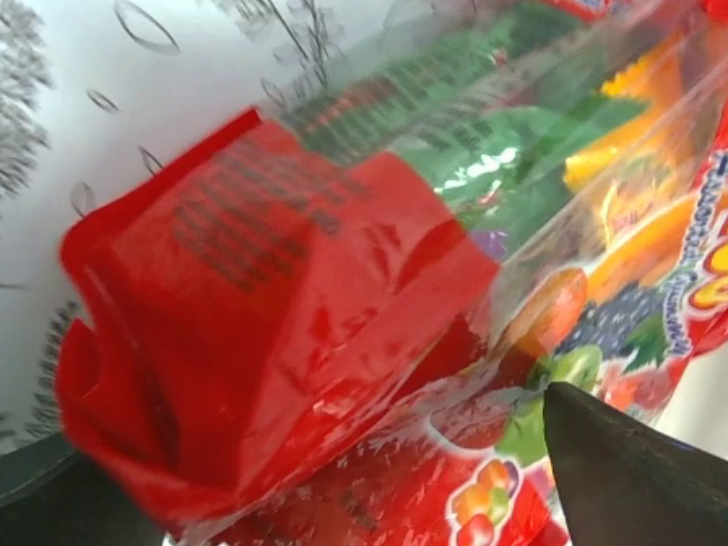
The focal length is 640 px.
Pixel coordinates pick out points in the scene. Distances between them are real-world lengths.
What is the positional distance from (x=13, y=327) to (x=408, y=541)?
9.0 cm

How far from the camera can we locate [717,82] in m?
0.119

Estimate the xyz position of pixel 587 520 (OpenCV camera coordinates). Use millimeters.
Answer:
(42, 47, 116)

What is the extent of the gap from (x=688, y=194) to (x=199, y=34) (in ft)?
0.332

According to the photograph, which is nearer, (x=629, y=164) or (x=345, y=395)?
(x=345, y=395)

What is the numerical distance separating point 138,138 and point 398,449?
76 millimetres

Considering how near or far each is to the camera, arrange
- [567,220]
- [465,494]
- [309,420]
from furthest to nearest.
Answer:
[465,494]
[567,220]
[309,420]

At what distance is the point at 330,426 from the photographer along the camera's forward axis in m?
0.084

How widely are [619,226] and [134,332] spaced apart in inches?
3.56

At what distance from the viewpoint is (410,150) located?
9.9 cm

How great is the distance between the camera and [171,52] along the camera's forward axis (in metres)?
0.112

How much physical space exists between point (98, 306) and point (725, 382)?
14.26 inches

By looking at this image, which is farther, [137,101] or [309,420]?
[137,101]

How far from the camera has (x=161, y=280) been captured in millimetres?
83

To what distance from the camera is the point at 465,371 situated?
0.378 ft

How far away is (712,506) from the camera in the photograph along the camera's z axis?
0.075 meters

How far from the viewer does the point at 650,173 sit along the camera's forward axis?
0.396ft

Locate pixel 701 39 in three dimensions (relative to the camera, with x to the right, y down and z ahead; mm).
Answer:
(61, -42, 117)

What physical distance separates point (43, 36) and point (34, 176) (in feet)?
0.074

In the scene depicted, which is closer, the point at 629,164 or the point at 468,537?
the point at 629,164

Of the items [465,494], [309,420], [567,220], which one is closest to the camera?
[309,420]

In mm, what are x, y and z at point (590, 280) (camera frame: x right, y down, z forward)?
(45, 2, 127)

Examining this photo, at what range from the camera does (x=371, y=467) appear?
122 millimetres
